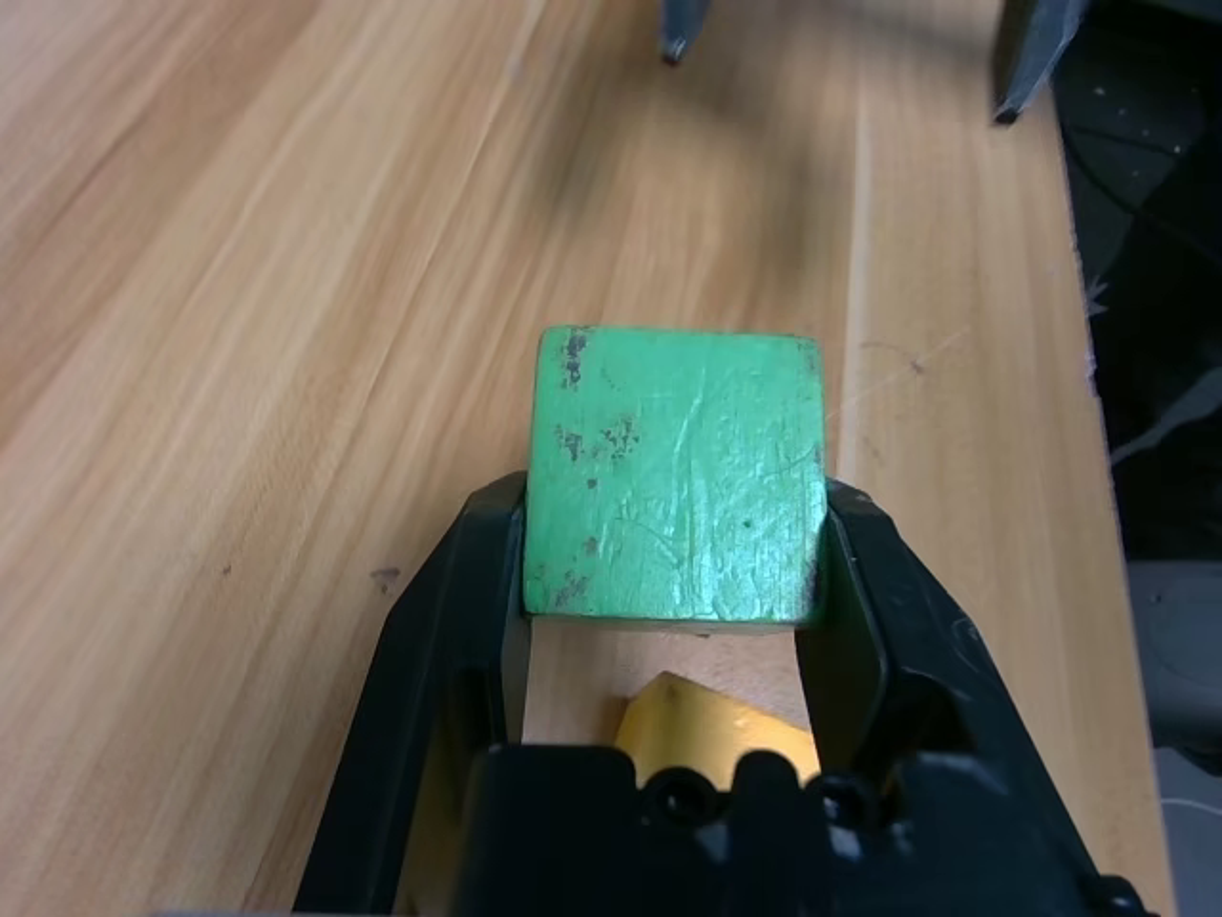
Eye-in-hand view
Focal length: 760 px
Does the width of the green cube near [676, 497] fall short of 0.7 inches?
Answer:
No
Which way in the image, up or down, should the robot move the green cube near [676, 497] to put it at the yellow block near [680, 725]?
Answer:
Down
If the gripper picked up the yellow block near [680, 725], would it bring it closer to the camera or farther from the camera to place it at the green cube near [676, 497]?
Answer:
Closer
